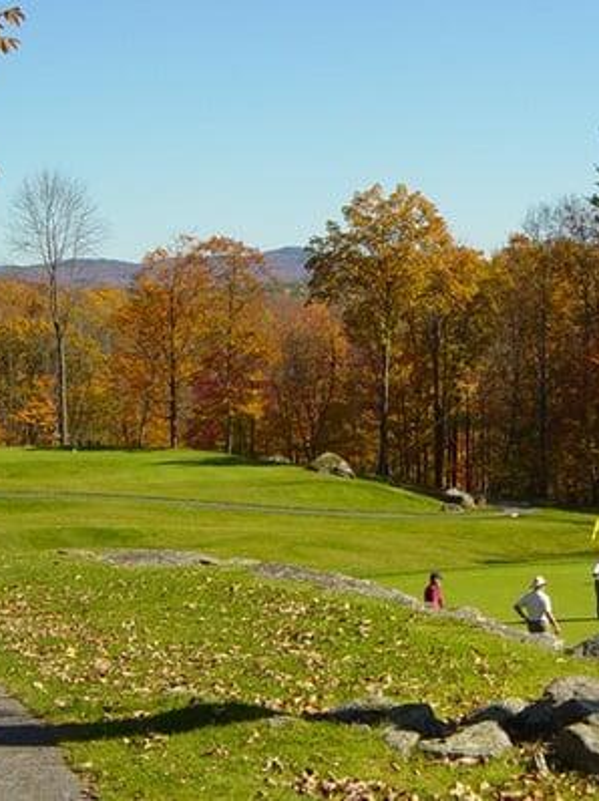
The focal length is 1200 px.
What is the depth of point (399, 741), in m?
11.594
